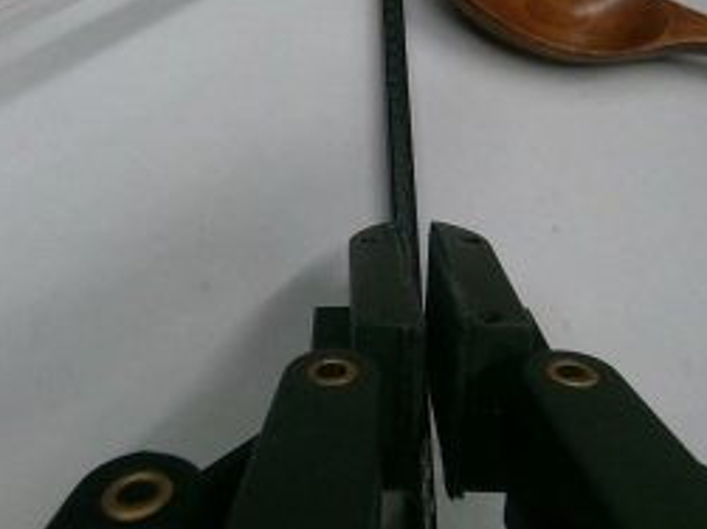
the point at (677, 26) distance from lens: 15cm
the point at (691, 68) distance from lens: 16cm
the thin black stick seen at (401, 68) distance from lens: 15cm
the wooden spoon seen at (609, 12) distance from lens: 15cm
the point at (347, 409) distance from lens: 6cm
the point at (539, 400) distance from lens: 7cm
